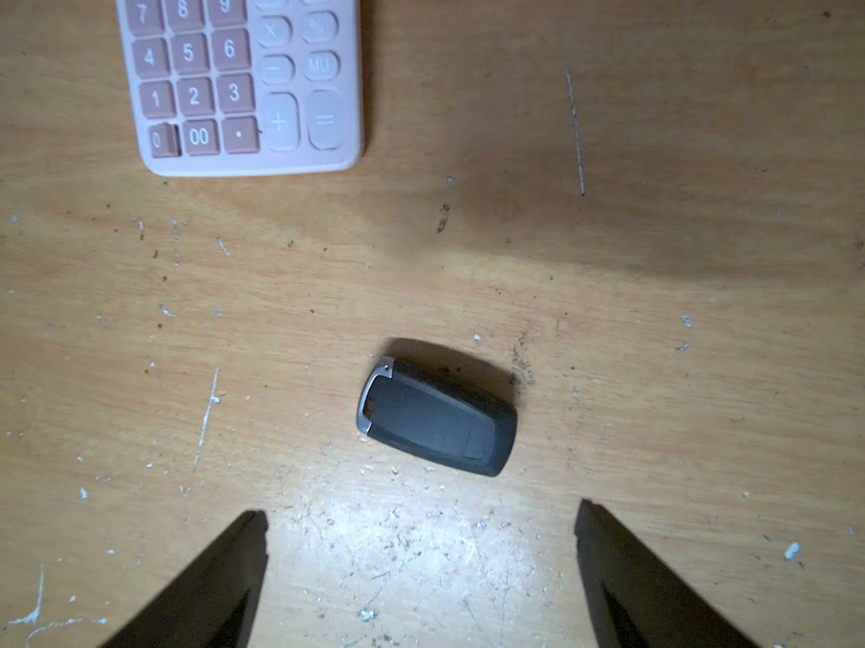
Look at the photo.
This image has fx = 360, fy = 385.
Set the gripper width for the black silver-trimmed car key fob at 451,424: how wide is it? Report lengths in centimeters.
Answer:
3.7 cm
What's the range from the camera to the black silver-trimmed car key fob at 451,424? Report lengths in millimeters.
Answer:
166 mm
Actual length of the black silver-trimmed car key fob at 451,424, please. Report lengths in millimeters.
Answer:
73 mm
